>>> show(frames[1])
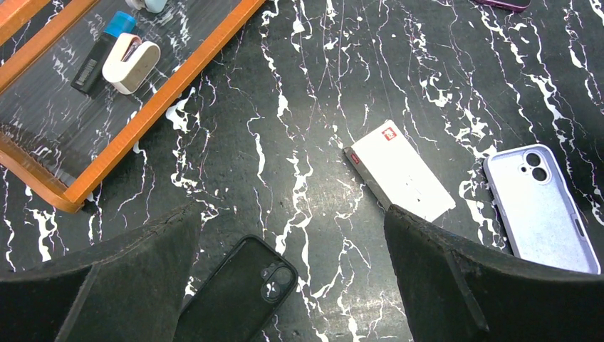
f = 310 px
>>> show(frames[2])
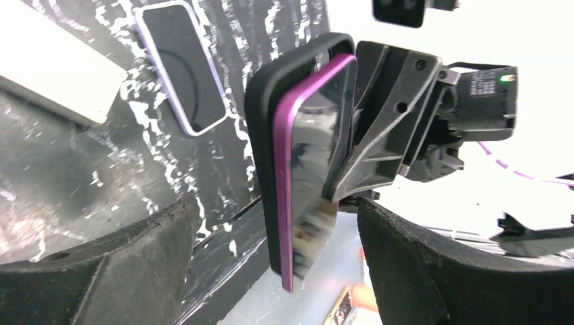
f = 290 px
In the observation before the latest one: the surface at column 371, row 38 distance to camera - 38.7 centimeters.
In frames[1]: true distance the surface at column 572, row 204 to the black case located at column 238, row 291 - 37.2 centimeters.
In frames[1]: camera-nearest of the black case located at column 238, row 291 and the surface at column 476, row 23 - The black case located at column 238, row 291.
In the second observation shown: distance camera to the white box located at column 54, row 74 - 22.7 centimeters.
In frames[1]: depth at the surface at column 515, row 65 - 37.8 centimeters.
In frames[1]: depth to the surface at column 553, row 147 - 35.5 centimeters.
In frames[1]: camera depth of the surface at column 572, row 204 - 33.1 centimeters.
